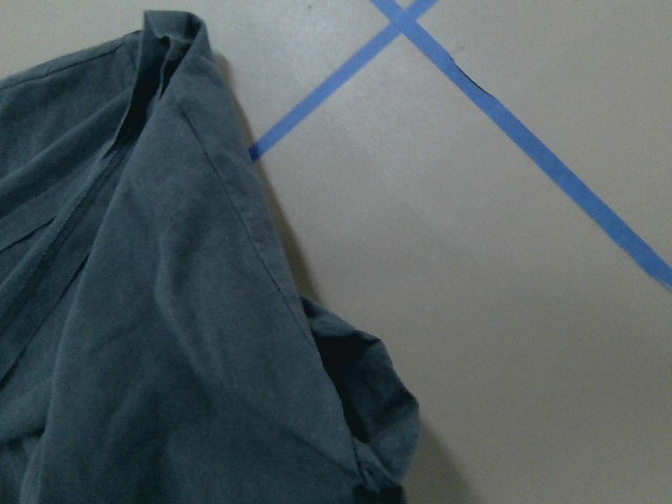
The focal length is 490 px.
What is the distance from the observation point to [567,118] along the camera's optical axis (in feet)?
0.821

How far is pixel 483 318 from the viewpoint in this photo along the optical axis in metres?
0.244

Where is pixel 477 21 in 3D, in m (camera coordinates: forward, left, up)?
(0.272, -0.078, 0.129)

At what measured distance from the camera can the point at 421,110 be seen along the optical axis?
0.271 metres

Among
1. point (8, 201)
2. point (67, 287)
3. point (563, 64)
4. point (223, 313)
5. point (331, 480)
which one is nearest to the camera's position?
point (331, 480)

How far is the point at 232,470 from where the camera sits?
0.222 m

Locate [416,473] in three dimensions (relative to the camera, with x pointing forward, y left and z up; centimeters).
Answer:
(24.0, -3.9, -11.0)

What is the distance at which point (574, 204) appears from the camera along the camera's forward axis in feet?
0.795

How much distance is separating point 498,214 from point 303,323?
4.51 inches

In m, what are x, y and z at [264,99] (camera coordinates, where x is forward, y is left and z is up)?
(0.299, 0.045, 0.093)

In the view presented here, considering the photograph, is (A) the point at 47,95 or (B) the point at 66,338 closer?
(B) the point at 66,338

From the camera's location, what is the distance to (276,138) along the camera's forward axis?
0.292 metres

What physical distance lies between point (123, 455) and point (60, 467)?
0.099ft

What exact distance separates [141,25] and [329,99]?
0.506 feet

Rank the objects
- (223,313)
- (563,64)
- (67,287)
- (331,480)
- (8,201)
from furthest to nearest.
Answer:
(8,201) > (67,287) > (563,64) > (223,313) > (331,480)

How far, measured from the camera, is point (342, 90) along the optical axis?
286 millimetres

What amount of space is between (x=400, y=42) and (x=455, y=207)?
4.11 inches

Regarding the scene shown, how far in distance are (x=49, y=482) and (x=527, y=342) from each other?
238 mm

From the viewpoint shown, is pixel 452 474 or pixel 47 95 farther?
pixel 47 95

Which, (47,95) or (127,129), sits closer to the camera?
(127,129)

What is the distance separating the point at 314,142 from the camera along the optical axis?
0.285 metres

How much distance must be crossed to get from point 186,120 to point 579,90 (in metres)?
0.212

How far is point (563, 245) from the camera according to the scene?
24.0cm
